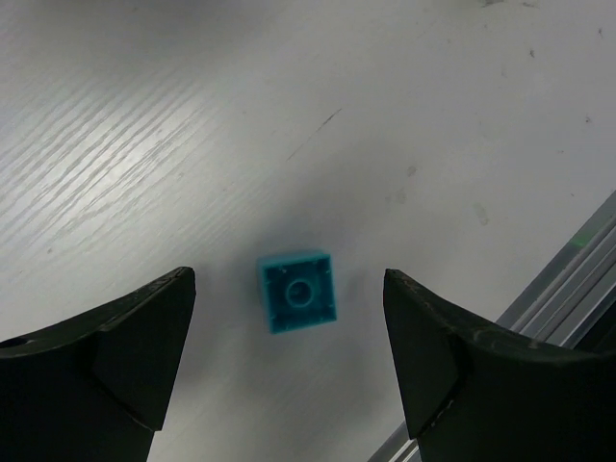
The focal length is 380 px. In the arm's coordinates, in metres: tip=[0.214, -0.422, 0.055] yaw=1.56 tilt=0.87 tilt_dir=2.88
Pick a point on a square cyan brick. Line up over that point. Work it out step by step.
Square cyan brick: pixel (295, 281)
Spot straight below the gripper: (276, 269)
Offset right in the image: about 0.009 m
Offset up in the image: about -0.005 m
Image right, in the arm's axes = (cos(yaw), sin(yaw)) = (cos(1.56), sin(1.56)) = (0.011, 1.000)
Image up, in the arm's axes = (-sin(yaw), cos(yaw)) = (-1.000, 0.011)
Move = offset right * image right + offset up * image up = 0.009 * (0.011, 1.000) + (-0.005) * (-1.000, 0.011) = (0.005, 0.009) m
Goal = tip + move = (0.214, -0.422) + (0.005, 0.009) = (0.219, -0.413) m
Length of the move = sqrt(0.005^2 + 0.009^2) = 0.010 m
Already lined up (within 0.02 m)? 0.010 < 0.02, so yes
